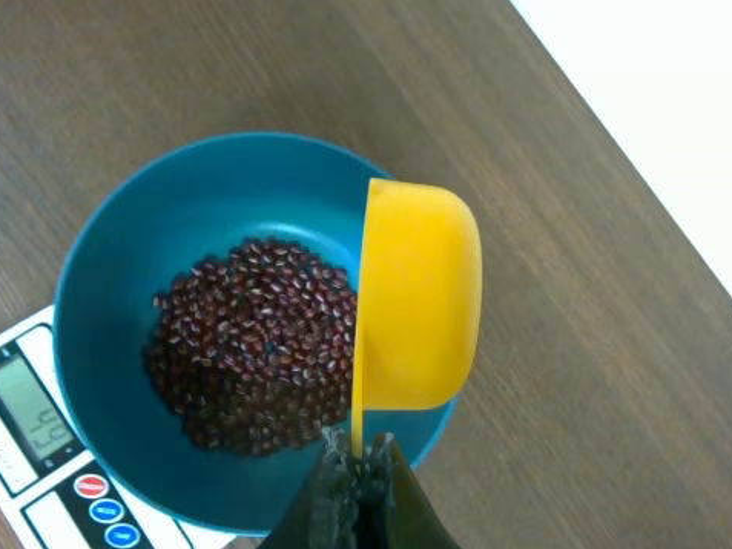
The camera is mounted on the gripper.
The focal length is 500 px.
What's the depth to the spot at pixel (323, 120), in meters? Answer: 0.353
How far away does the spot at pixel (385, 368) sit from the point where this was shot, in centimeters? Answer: 10.6
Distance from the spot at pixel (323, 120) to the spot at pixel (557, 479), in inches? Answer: 11.5
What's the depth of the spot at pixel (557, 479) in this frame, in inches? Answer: 12.9
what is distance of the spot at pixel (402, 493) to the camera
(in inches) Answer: 2.7
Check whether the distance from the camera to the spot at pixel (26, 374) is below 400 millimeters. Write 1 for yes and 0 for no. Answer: 1
